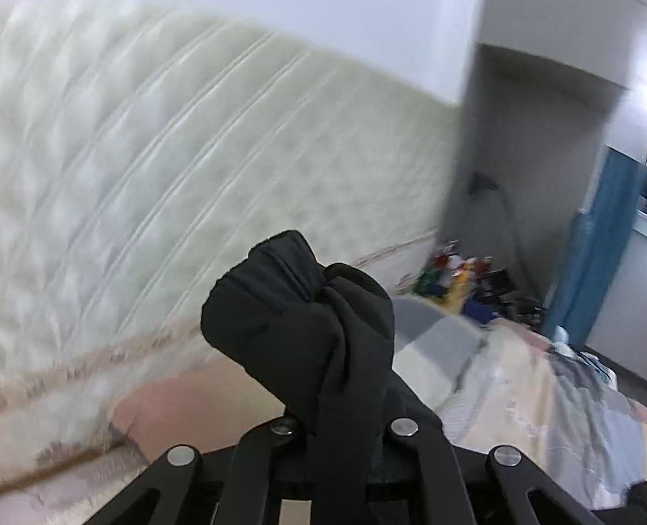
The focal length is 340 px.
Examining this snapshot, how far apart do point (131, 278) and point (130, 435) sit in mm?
176

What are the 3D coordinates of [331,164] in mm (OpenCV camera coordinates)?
(11, -137, 454)

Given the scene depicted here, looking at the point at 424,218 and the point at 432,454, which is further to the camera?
the point at 424,218

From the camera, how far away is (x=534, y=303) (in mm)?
974

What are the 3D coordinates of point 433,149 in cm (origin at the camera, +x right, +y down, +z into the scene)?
(23.6, -24.8, 67.0)

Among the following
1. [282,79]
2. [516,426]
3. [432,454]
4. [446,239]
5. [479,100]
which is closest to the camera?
[432,454]

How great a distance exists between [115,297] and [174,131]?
16.8 centimetres

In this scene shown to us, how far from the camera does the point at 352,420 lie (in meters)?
0.076

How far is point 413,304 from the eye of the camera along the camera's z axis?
2.094ft

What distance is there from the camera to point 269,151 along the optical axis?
36.7cm

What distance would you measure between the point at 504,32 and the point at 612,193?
125.7 cm

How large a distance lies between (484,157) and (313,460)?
4.115 feet

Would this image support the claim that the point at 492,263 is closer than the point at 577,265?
No

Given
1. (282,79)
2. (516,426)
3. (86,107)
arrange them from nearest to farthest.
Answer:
(86,107) < (282,79) < (516,426)

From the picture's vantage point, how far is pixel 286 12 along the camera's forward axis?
398 mm

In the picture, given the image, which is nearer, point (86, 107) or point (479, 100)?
point (86, 107)

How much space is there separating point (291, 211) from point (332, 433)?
37.3cm

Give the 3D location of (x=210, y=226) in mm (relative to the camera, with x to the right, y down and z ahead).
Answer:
(-122, -39, 345)

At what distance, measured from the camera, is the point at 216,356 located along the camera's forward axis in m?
0.398

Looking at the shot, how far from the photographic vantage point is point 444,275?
1015 millimetres

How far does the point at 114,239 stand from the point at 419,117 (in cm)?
55.7

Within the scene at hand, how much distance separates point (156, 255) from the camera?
0.305m

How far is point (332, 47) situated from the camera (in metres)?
0.499
